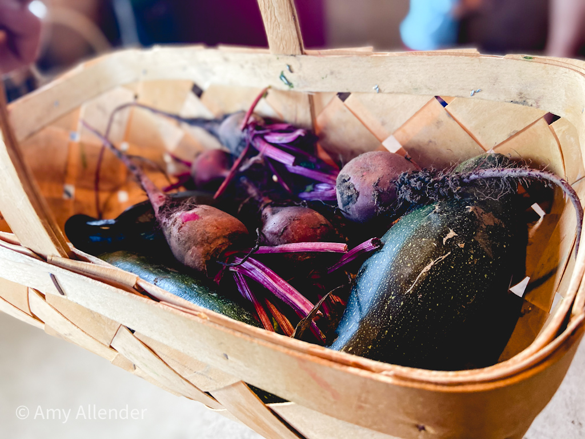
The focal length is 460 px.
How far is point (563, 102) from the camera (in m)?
0.334
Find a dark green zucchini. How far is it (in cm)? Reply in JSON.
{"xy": [439, 287], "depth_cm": 31.1}
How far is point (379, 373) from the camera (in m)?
0.227
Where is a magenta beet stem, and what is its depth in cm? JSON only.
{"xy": [277, 288], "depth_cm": 36.0}
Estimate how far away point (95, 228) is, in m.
0.455
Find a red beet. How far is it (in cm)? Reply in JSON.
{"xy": [189, 223], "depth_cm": 40.4}
